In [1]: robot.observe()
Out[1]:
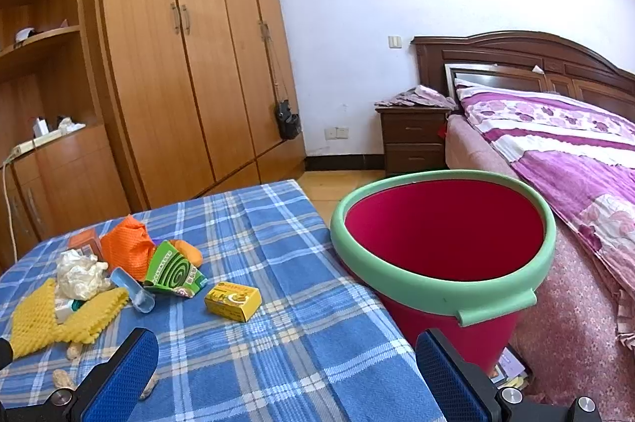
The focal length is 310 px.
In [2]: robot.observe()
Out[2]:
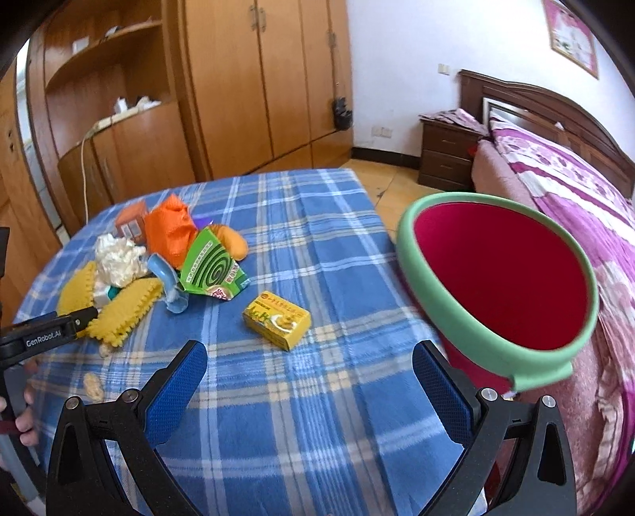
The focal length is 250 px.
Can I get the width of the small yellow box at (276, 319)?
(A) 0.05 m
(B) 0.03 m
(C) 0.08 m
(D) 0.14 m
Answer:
(B)
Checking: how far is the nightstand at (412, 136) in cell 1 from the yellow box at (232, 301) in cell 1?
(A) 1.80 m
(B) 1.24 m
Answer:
(A)
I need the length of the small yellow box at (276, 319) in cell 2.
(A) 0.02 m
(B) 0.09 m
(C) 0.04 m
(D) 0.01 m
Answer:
(C)
